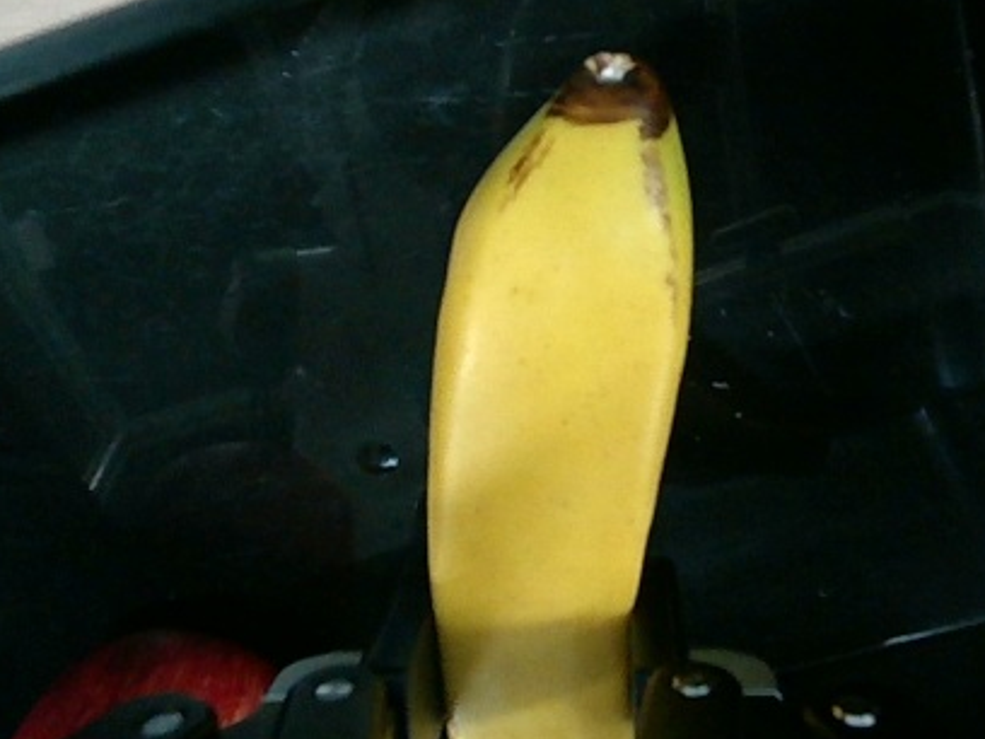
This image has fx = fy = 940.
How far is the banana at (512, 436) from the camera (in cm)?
13.0
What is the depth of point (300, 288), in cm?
20.0
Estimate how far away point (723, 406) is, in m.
0.22
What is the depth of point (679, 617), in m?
0.14
